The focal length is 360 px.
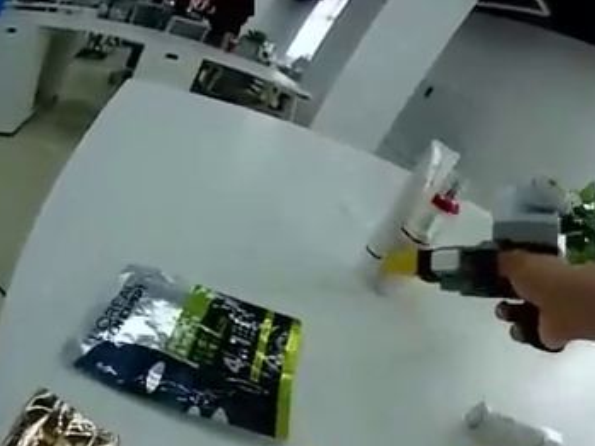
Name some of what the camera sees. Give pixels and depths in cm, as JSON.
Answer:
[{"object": "desk", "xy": [179, 201], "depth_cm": 41.2}]

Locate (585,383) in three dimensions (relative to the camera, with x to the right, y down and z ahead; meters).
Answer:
(0.500, 0.269, 0.434)

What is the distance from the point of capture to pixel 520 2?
255.4 centimetres

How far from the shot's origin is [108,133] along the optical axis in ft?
1.650

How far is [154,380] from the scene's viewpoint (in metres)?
0.201

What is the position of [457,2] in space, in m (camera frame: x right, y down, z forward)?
(1.159, -1.931, 2.399)

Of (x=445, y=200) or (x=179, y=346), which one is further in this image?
(x=445, y=200)

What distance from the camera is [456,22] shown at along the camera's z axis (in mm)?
2516

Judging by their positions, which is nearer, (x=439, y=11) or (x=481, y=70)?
(x=439, y=11)

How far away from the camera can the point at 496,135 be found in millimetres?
2720

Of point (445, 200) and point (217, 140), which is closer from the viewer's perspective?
point (445, 200)

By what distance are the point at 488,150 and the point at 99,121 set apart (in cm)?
300.4

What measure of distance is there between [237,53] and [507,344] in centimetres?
324.5

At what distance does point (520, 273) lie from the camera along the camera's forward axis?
10.12 inches

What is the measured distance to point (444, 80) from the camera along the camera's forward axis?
10.833ft

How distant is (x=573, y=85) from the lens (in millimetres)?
2192

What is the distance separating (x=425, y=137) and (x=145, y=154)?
3.322 meters

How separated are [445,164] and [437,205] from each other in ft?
0.178
